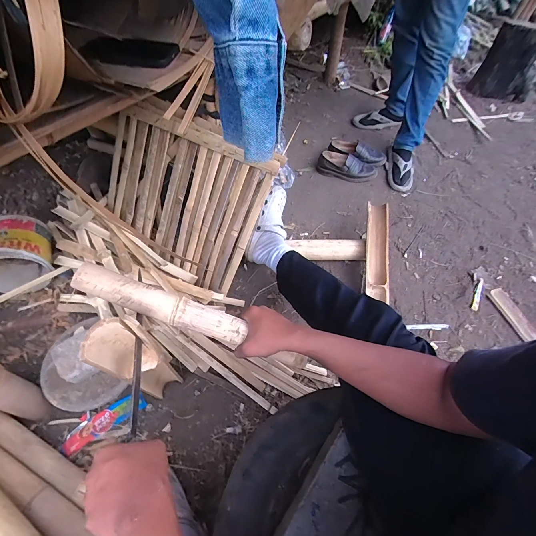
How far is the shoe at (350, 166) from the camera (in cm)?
133.4
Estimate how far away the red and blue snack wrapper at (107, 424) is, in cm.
75.0
